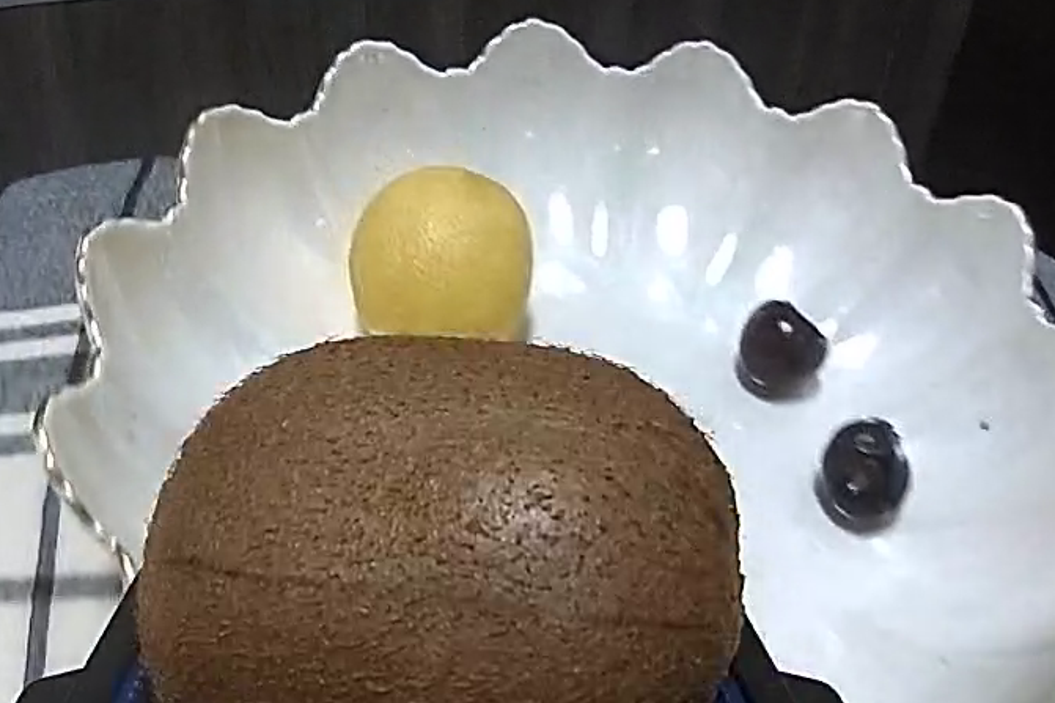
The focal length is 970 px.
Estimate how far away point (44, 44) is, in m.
0.71
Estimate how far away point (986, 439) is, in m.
0.26
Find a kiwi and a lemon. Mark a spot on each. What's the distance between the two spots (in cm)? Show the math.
Kiwi: at (442, 595), depth ≈ 7.6 cm
Lemon: at (442, 247), depth ≈ 26.5 cm
Gap in the image plane ≈ 4.6 cm
Depth gap = 26.5 - 7.6 = 18.9 cm
Distance = √(gap in the image plane² + depth gap²) = √(4.6² + 18.9²) = 19.5 cm
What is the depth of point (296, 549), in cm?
8.0
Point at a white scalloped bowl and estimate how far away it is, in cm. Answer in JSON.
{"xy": [678, 205], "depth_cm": 32.9}
